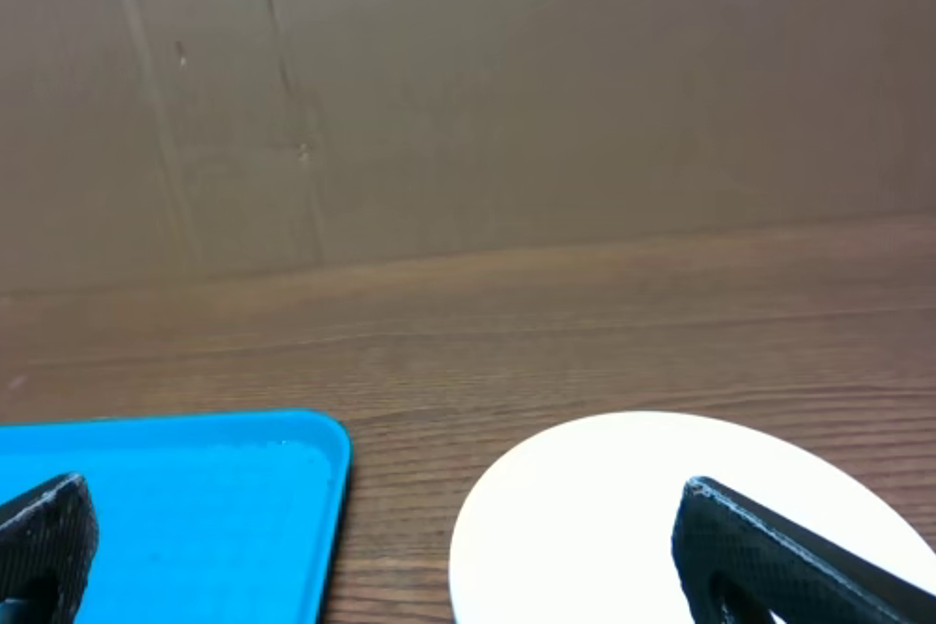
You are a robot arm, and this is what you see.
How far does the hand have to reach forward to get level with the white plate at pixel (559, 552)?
Around 13.3 centimeters forward.
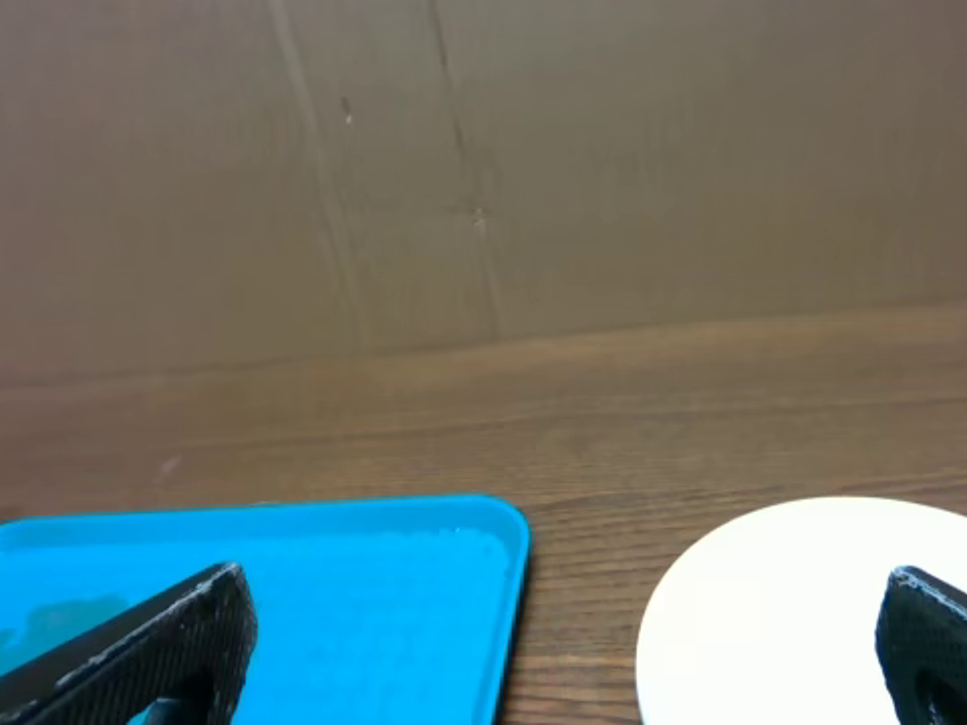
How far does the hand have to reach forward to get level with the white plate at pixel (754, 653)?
Around 13.0 centimeters forward.
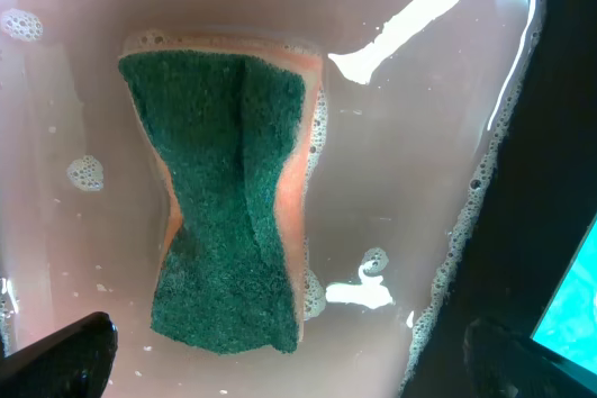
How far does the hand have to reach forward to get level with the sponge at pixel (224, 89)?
Around 2.0 centimeters forward.
